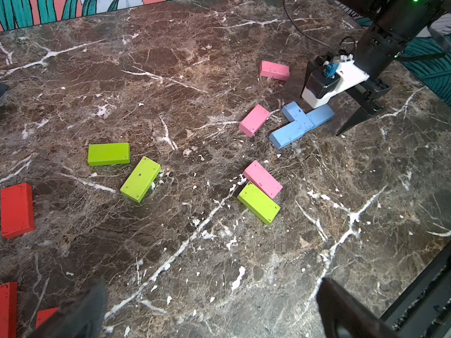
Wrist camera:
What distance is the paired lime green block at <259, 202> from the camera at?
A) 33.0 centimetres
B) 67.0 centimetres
A
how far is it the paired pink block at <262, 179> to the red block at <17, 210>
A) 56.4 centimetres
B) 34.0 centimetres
B
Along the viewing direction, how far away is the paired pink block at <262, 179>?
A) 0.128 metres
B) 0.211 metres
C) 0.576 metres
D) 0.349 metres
D
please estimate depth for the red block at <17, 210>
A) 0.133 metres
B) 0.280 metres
B
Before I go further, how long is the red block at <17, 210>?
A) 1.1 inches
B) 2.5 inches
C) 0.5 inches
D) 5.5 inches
B
